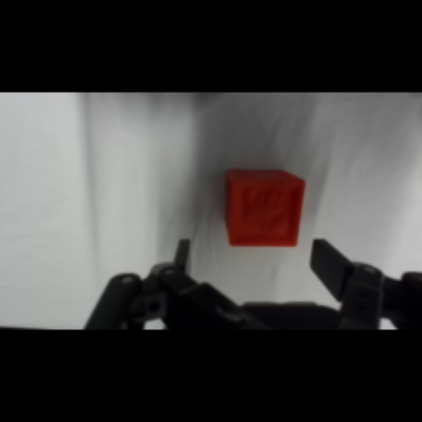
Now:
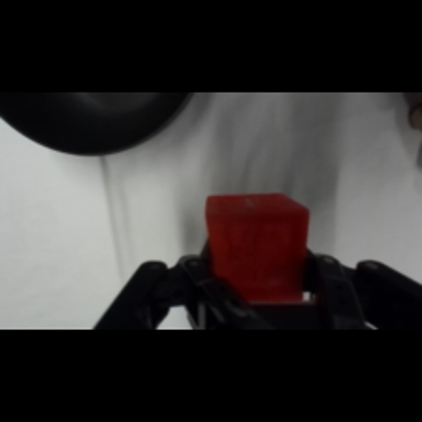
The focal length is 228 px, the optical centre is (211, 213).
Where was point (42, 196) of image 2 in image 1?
[43, 123]
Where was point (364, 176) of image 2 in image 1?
[382, 156]
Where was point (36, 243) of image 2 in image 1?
[30, 176]
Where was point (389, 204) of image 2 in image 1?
[396, 187]
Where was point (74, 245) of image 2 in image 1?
[74, 184]
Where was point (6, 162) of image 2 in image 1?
out of view
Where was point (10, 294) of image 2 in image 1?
out of view
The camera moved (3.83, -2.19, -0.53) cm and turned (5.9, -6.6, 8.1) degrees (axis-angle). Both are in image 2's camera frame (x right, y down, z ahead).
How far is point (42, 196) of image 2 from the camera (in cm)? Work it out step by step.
Same point in image 1: (43, 123)
Lens distortion: small
With the camera's turn undone = (43, 123) rotated by (-5.9, 6.6, -8.1) degrees = (76, 175)
Disparity in x = 76 - 42 = 34 px
Pixels from centre = 76 - 211 = -135 px
Depth = (focal length * move right - pixels from centre * move ahead) / disparity = (228 * 3.83 - (-135) * (-0.53)) / 34 = (873.24 - 71.55) / 34 = 801.69 / 34 = 23.6 cm
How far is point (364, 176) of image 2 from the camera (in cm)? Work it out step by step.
Same point in image 1: (382, 156)
Lens distortion: small
With the camera's turn undone = (382, 156) rotated by (-5.9, 6.6, -8.1) degrees = (412, 149)
Disparity in x = 412 - 364 = 48 px
Pixels from centre = 412 - 211 = 201 px
Depth = (focal length * move right - pixels from centre * move ahead) / disparity = (228 * 3.83 - 201 * (-0.53)) / 48 = (873.24 - (-106.53)) / 48 = 979.77 / 48 = 20.4 cm
